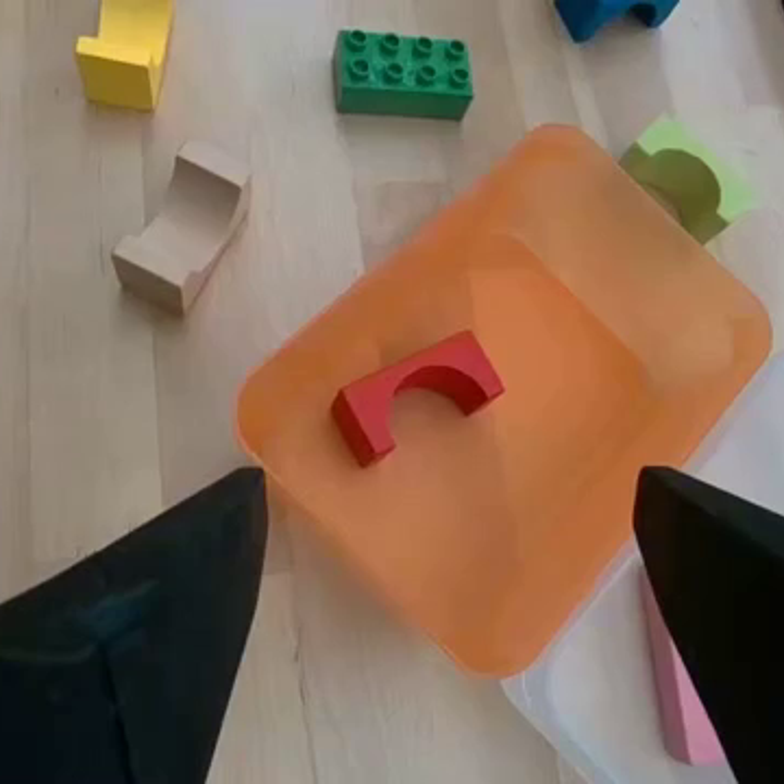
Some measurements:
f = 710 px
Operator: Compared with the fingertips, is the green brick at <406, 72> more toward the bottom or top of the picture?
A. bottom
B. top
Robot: B
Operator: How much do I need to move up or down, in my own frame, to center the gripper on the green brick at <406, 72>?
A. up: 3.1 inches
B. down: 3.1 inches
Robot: A
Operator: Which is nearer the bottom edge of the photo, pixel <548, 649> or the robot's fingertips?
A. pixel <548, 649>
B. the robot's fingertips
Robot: A
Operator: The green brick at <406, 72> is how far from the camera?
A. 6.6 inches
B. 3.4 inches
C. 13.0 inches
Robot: C
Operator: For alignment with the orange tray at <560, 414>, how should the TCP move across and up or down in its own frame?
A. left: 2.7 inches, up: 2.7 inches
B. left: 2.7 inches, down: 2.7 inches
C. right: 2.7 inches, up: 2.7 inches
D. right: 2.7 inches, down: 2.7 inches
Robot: D
